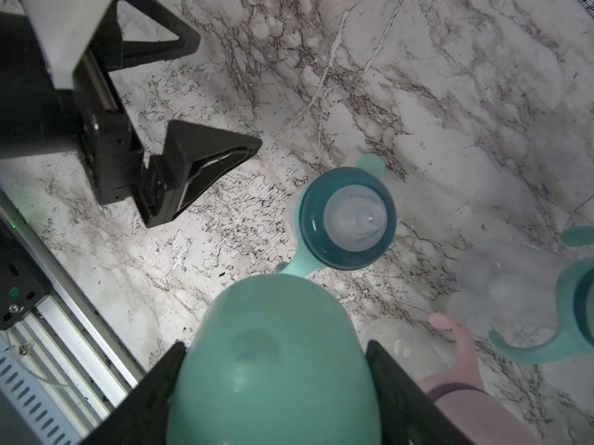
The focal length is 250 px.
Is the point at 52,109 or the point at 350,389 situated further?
the point at 52,109

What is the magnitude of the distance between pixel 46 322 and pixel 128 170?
0.982ft

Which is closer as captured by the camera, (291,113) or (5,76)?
(5,76)

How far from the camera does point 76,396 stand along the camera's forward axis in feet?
0.910

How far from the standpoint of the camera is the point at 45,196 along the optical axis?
27.8cm

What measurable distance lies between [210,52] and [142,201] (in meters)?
0.250

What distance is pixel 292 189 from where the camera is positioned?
0.311 meters

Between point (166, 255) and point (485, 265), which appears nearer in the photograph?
point (166, 255)

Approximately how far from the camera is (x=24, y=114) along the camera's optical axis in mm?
99

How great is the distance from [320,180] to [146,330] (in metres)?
0.274

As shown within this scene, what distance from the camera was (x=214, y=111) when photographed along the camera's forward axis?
30.2 cm

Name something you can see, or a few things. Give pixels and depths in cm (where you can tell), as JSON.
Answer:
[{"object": "clear baby bottle", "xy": [348, 220]}, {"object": "mint dome cap", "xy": [273, 377]}, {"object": "pink-handled bottle", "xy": [461, 385], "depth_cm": 19.4}]

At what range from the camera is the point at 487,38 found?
0.342m

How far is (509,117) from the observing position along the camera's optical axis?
343mm

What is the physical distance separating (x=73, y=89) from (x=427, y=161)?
0.349 m

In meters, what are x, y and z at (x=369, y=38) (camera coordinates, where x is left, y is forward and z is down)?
(-0.093, 0.326, -0.222)

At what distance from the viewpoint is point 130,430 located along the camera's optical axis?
0.060 metres

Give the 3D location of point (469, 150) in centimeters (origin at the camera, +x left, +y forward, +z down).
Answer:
(-21.9, 33.6, -8.6)
